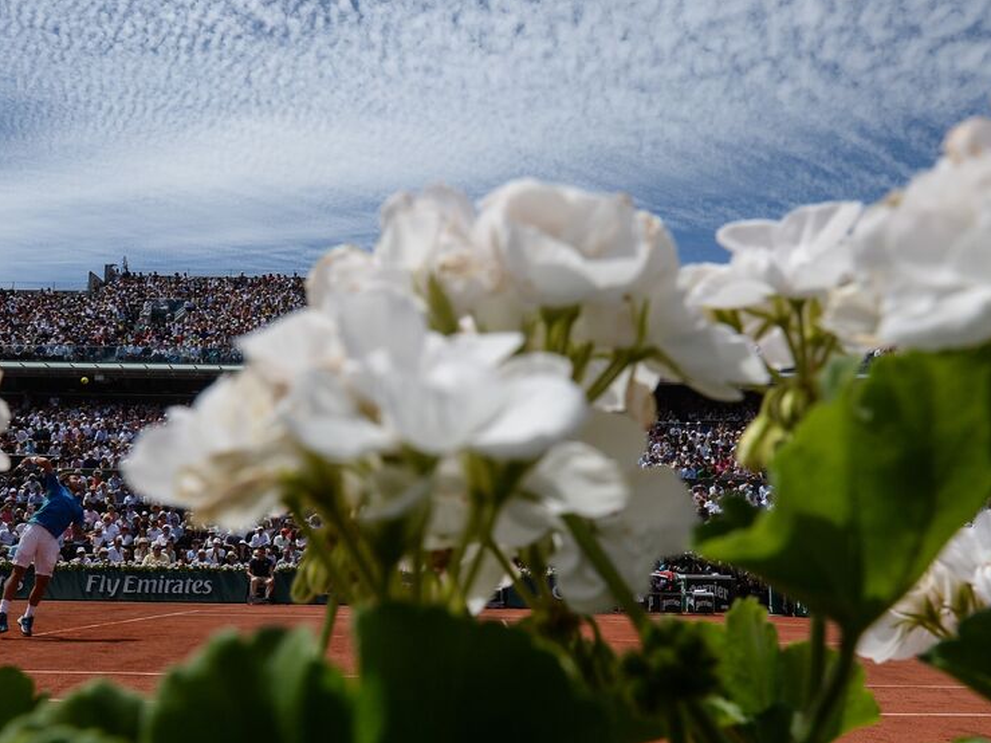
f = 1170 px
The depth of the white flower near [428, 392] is 18.0 centimetres.
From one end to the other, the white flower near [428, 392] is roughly 5.1 centimetres.
